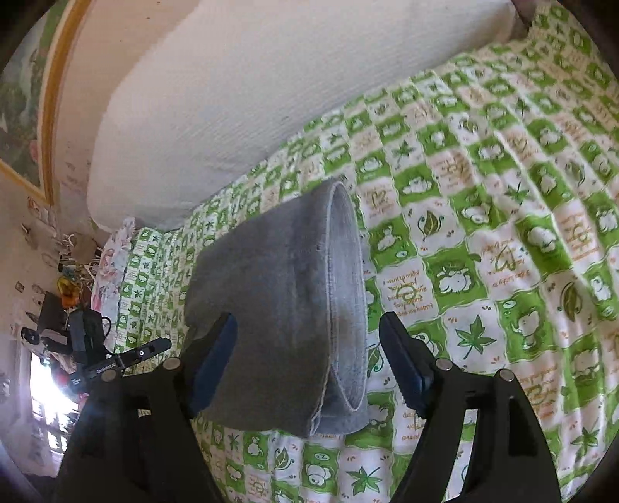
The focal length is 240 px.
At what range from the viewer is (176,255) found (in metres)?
0.54

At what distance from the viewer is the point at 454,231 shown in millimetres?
157

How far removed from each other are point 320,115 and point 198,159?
300mm

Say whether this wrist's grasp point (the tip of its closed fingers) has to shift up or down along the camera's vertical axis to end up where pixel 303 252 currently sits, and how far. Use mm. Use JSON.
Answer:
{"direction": "up", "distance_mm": 39}

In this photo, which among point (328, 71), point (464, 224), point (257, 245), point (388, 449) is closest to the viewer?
point (388, 449)

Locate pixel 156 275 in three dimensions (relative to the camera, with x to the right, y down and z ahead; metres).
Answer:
(-0.455, 0.058, 0.618)

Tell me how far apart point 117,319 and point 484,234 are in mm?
808

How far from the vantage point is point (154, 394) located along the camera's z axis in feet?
0.19

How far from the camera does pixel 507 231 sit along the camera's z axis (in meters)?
0.13

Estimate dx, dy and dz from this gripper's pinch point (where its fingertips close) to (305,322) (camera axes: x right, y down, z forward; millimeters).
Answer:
(-2, 6, 18)

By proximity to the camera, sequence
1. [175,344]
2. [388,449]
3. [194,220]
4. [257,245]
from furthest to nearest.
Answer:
[194,220] > [175,344] > [257,245] > [388,449]

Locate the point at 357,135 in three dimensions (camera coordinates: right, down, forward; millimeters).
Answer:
(65, -157, 279)

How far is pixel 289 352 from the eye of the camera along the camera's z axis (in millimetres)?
146

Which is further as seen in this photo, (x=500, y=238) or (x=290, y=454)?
(x=290, y=454)

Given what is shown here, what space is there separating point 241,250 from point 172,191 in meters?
0.51

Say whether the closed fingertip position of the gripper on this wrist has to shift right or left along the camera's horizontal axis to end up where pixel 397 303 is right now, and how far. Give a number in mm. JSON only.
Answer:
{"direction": "right", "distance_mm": 68}

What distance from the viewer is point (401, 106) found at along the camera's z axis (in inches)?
9.52

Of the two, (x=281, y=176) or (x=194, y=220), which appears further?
(x=194, y=220)

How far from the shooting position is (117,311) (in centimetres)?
52.2

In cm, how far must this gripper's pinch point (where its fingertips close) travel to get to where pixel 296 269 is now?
4.5

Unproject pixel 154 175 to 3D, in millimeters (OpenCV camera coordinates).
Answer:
(-416, -220, 528)

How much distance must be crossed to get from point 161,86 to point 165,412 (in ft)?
1.82

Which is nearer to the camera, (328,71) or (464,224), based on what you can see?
(464,224)

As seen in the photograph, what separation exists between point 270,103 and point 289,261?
36.0cm

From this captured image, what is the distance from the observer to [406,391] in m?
0.07

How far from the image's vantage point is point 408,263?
178 mm
